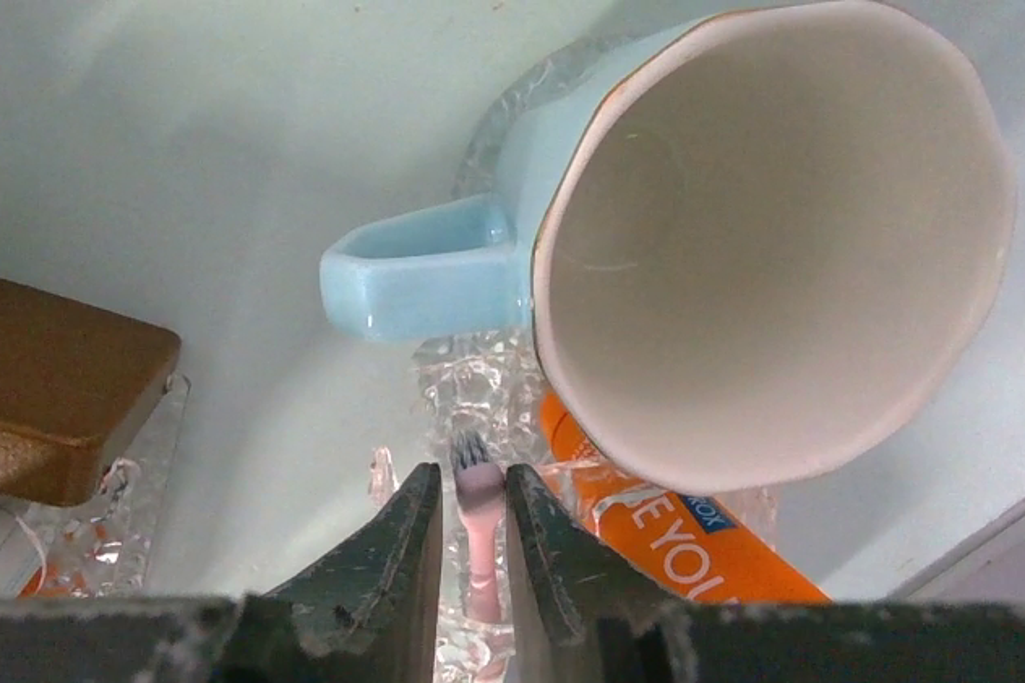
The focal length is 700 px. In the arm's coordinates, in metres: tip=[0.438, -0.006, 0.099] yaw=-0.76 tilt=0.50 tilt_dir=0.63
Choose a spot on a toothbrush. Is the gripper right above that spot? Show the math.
Toothbrush: pixel (480, 482)
Going straight down, the gripper lands at: (471, 472)
Gap right in the image ~ 0.001 m
Gap up in the image ~ 0.005 m
Image right, in the arm's axes = (cos(yaw), sin(yaw)) = (cos(-0.76), sin(-0.76)) = (0.725, -0.689)
Image up, in the arm's axes = (-sin(yaw), cos(yaw)) = (0.689, 0.725)
Move = gap right * image right + gap up * image up = 0.001 * (0.725, -0.689) + 0.005 * (0.689, 0.725) = (0.004, 0.003) m
Goal = tip + move = (0.438, -0.006) + (0.004, 0.003) = (0.442, -0.003) m
Length of the move = sqrt(0.004**2 + 0.003**2) = 0.005 m
Lined up (within 0.02 m)? 0.005 < 0.02, so yes
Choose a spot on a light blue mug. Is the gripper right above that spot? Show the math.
Light blue mug: pixel (738, 231)
Going straight down, the gripper lands at: (471, 472)
Gap right in the image ~ 0.069 m
Gap up in the image ~ 0.045 m
Image right, in the arm's axes = (cos(yaw), sin(yaw)) = (cos(-0.76), sin(-0.76)) = (0.725, -0.689)
Image up, in the arm's axes = (-sin(yaw), cos(yaw)) = (0.689, 0.725)
Move = gap right * image right + gap up * image up = 0.069 * (0.725, -0.689) + 0.045 * (0.689, 0.725) = (0.081, -0.015) m
Goal = tip + move = (0.438, -0.006) + (0.081, -0.015) = (0.519, -0.021) m
Length of the move = sqrt(0.081**2 + (-0.015)**2) = 0.082 m
Lined up (within 0.02 m)? 0.082 >= 0.02, so no
